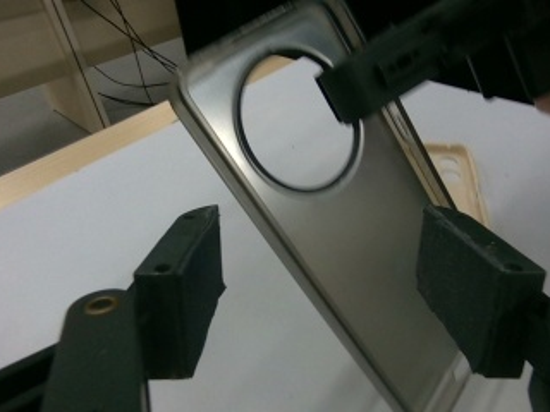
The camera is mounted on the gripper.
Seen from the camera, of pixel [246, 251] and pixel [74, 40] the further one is pixel [74, 40].
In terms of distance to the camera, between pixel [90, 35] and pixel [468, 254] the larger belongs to pixel [90, 35].
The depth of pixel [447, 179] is 0.338 m.
